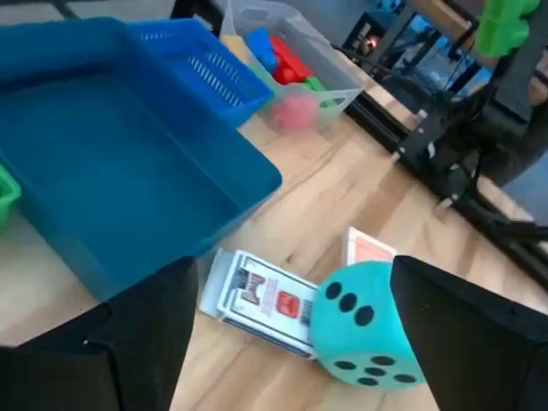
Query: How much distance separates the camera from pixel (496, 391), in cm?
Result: Roughly 6.7 centimeters from the viewpoint.
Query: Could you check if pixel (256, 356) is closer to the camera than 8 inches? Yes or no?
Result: no
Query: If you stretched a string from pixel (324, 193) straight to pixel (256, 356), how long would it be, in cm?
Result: That's roughly 23.3 centimeters.
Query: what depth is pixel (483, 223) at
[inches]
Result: Its depth is about 22.7 inches.
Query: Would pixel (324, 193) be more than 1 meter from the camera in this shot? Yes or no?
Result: no
